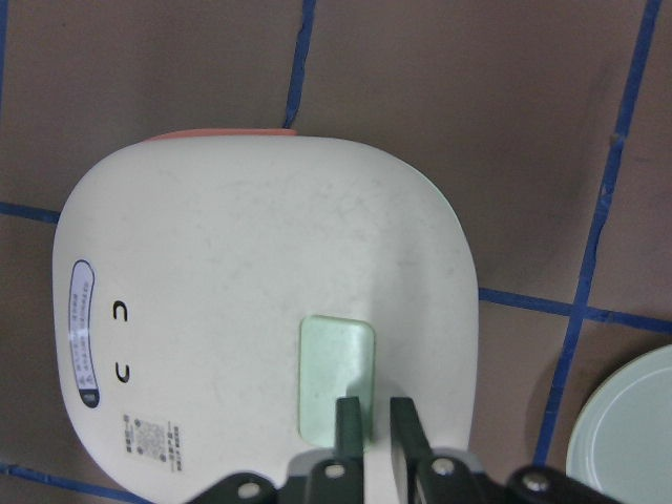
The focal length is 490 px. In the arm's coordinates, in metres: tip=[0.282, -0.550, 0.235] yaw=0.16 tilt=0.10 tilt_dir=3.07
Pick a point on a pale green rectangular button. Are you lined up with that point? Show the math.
Pale green rectangular button: at (336, 369)
Spot straight below the gripper: (377, 390)
Error right in the picture ≈ -0.017 m
Error up in the picture ≈ 0.010 m
Picture right, in the arm's axes = (cos(yaw), sin(yaw)) = (cos(0.16), sin(0.16)) = (0.987, 0.159)
Picture up, in the arm's axes = (-sin(yaw), cos(yaw)) = (-0.159, 0.987)
Move = error right × picture right + error up × picture up = -0.017 × (0.987, 0.159) + 0.010 × (-0.159, 0.987) = (-0.018, 0.007) m
Target = tip + move = (0.282, -0.550) + (-0.018, 0.007) = (0.264, -0.543) m
Distance to move = √((-0.018)² + 0.007²) = 0.019 m
Lined up (within 0.02 m)? 0.019 < 0.02, so yes
